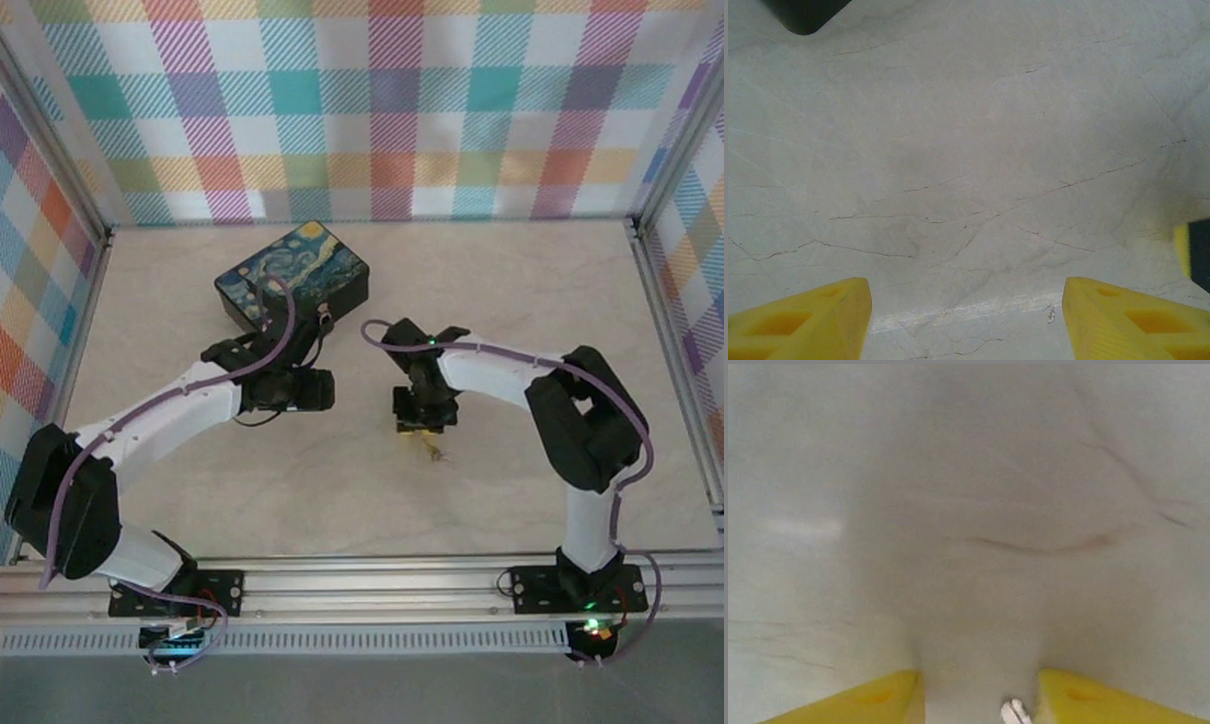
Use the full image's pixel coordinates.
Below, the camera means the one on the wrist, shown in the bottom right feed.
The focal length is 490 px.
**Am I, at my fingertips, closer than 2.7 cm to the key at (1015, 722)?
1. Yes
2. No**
1

